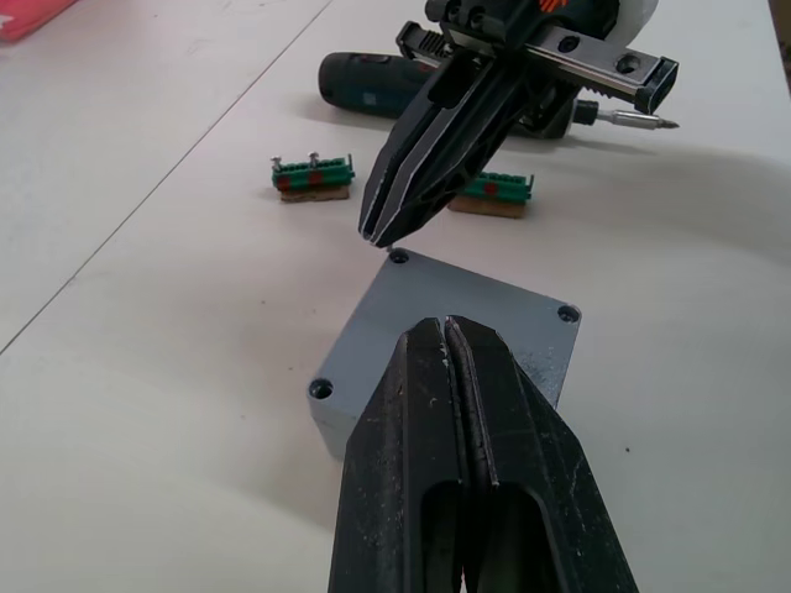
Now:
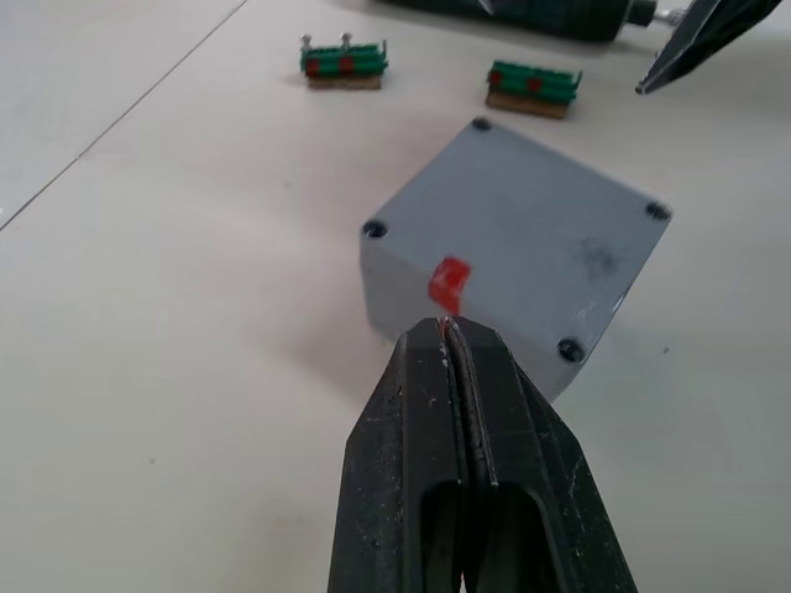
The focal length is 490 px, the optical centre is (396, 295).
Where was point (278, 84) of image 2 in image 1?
[253, 200]
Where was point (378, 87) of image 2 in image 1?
[347, 196]
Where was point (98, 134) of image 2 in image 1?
[83, 257]
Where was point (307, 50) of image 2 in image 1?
[277, 168]
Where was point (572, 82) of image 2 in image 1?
[526, 184]
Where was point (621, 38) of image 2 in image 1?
[570, 134]
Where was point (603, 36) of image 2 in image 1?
[553, 135]
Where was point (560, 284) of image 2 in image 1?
hidden
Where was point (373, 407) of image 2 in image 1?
on the gripper
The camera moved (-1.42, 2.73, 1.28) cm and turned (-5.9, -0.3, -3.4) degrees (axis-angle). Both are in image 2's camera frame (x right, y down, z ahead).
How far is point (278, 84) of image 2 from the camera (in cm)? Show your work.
In image 1: (253, 200)
Lens distortion: small
Without the rotation = (253, 200) rotated by (5.9, 0.3, 3.4) degrees = (260, 138)
Shift in y = 138 − 84 = 54 px
Pixels from centre = 138 − 295 = -157 px
Depth = (focal length × move down − pixels from centre × move ahead) / shift = (490 × 2.73 − (-157) × 1.28) / 54 = (1337.7 − (-200.96)) / 54 = 1538.66 / 54 = 28.5 cm
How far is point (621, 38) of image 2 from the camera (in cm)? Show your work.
In image 1: (570, 134)
Lens distortion: small
Without the rotation = (570, 134) rotated by (5.9, 0.3, 3.4) degrees = (591, 87)
Shift in y = 87 − 38 = 49 px
Pixels from centre = 87 − 295 = -208 px
Depth = (focal length × move down − pixels from centre × move ahead) / shift = (490 × 2.73 − (-208) × 1.28) / 49 = (1337.7 − (-266.24)) / 49 = 1603.94 / 49 = 32.7 cm
